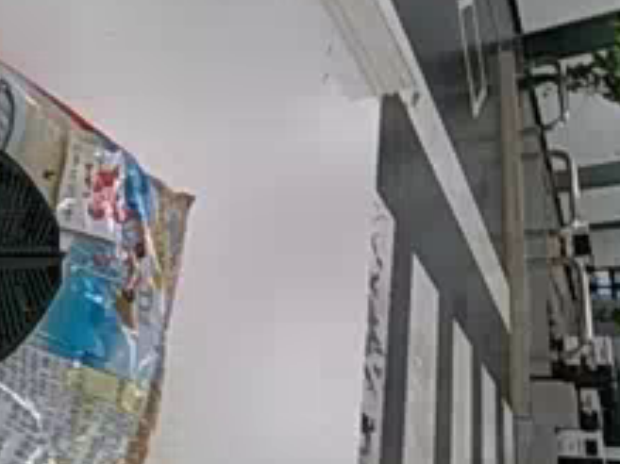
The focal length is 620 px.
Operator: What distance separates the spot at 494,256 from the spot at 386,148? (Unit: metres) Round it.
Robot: I'd say 3.1 m.
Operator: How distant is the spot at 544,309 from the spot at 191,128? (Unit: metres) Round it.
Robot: Just about 8.1 m.
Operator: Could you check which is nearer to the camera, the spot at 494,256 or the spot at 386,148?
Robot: The spot at 386,148 is in front.
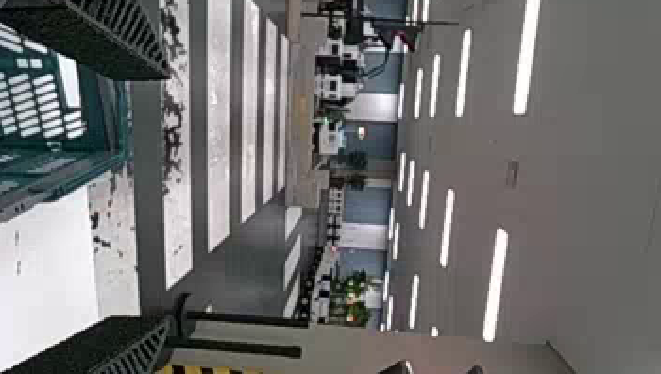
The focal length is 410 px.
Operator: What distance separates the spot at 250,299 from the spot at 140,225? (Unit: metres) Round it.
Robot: I'd say 2.7 m.
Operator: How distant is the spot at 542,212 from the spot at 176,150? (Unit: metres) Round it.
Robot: Just about 2.9 m.
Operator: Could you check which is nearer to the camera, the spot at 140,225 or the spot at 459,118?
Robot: The spot at 140,225 is in front.
